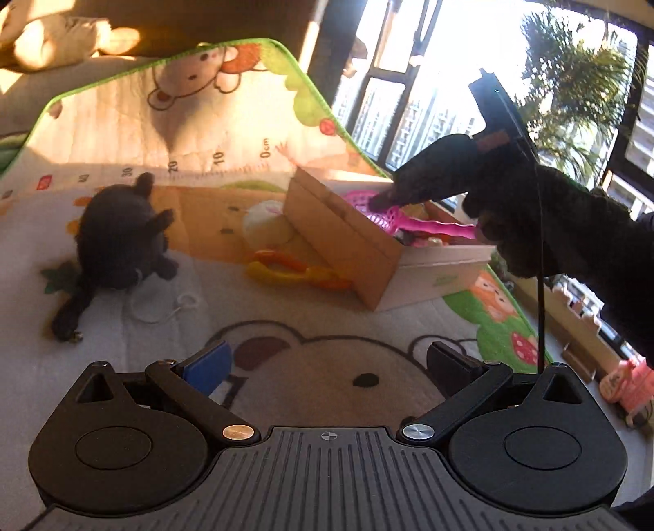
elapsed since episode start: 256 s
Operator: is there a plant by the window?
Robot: Yes, there's a leafy green plant near the window.
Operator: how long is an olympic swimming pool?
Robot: 50 meters
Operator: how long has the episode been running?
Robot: 256 seconds
Operator: From where this photo was taken, how far away is the play mat at 122,123 in m? Format: JSON
Robot: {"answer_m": 0.493}
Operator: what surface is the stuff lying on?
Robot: A cartoon-print play mat
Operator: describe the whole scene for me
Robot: A gripper is over a colorful cartoon mat in a sunlit room with large windows. On the mat are a dark plush toy, a yellow-orange plastic item, and an open box with pink items in it. On the right, a dark gloved hand or arm holds a black device with a cable hanging down.
